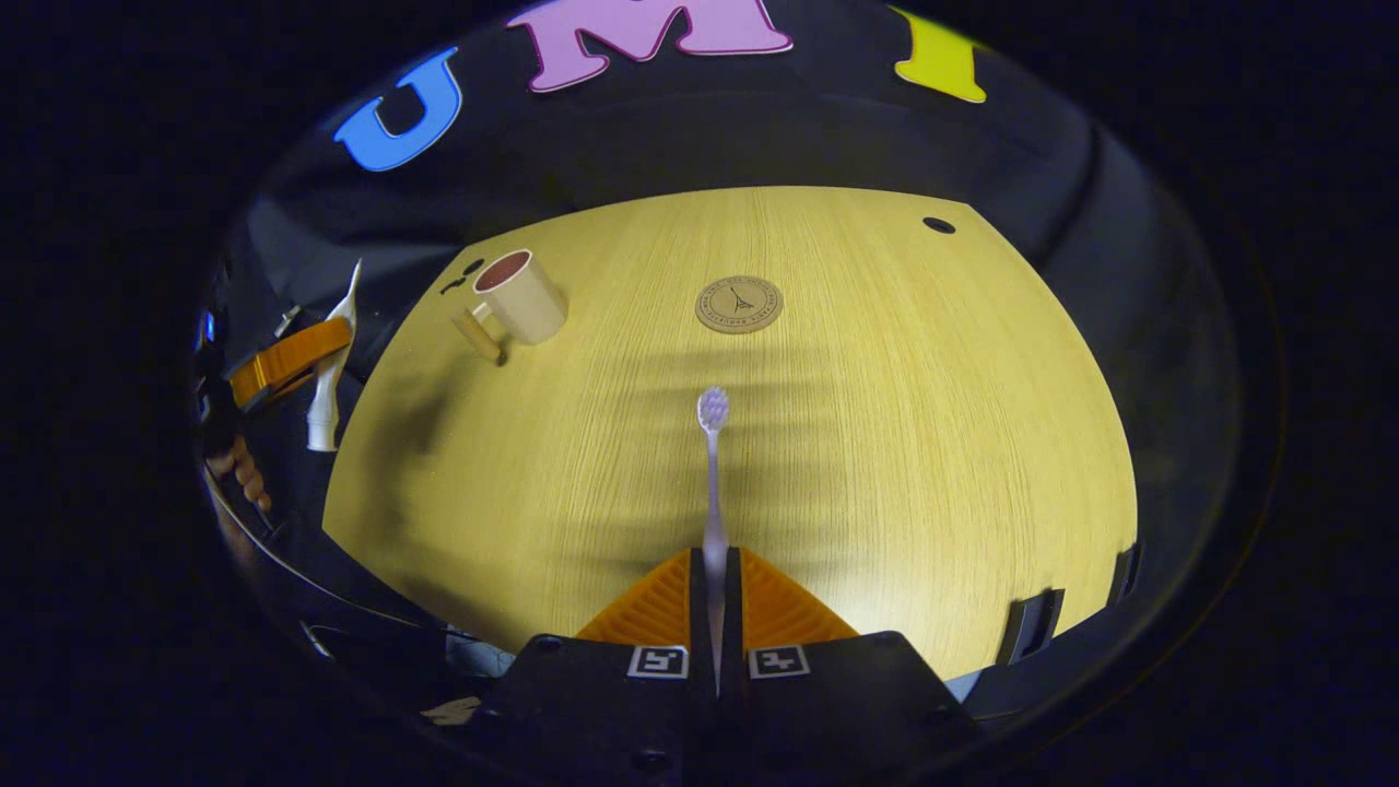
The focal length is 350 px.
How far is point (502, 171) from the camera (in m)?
0.411
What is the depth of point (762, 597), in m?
0.098
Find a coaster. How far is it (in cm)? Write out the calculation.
Pixel: (740, 302)
Edges: (696, 305), (782, 305)
Span in the image = 782 − 696 = 86 px
True span ≈ 8.6 cm
Distance from the camera = focal length × true span ÷ span in the image = 350 × 8.6 ÷ 86 = 35.0 cm
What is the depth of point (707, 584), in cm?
11.6
